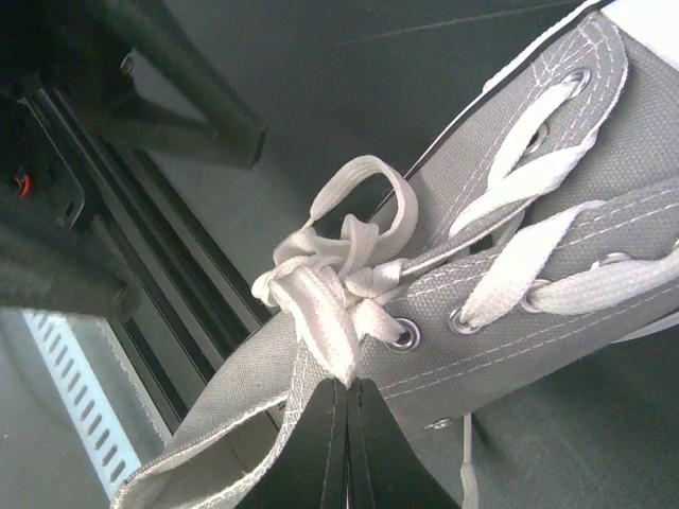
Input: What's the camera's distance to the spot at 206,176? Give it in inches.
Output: 9 inches
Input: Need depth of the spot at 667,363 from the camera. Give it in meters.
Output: 0.12 meters
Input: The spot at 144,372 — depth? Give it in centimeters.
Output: 24 centimeters
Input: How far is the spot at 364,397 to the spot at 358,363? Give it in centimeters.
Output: 1 centimeter
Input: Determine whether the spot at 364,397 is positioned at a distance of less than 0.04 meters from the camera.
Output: no
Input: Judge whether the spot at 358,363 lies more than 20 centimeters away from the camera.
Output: no
